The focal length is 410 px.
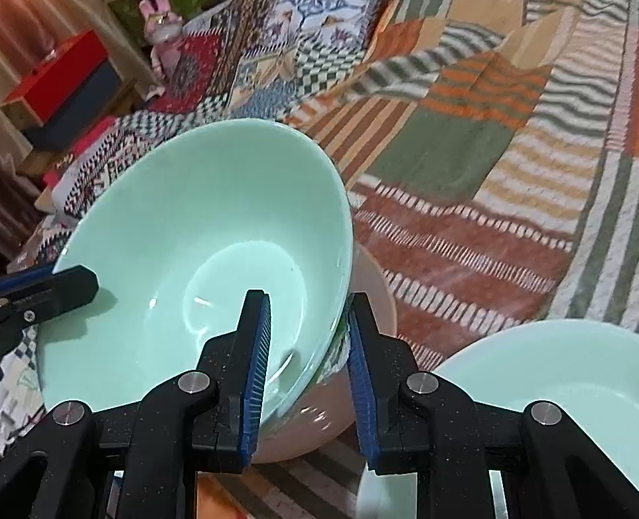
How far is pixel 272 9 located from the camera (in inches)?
25.77

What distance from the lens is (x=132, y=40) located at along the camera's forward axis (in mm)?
1357

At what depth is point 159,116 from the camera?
728 millimetres

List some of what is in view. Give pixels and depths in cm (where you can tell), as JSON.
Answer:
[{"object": "mint-green plate", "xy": [578, 403], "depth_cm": 17.8}, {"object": "pinkish bowl", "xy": [324, 416]}]

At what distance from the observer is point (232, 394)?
0.08 meters

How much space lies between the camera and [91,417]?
0.225 feet

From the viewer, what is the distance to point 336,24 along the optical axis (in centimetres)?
60.3

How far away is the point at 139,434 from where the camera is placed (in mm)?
64

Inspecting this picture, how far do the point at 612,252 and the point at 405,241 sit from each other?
151 millimetres

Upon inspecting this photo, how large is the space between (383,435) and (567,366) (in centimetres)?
17.1

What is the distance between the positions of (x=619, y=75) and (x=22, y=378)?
921 mm

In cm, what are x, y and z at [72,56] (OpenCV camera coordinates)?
(-58.3, -46.3, 74.8)

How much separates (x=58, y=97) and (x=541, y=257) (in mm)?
964

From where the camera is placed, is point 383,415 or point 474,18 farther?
point 474,18

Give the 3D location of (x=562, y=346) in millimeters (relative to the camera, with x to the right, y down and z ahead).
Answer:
(132, 51, 193)

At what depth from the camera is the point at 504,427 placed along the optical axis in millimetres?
72

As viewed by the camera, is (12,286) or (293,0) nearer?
(12,286)

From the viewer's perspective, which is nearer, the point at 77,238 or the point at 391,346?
the point at 391,346
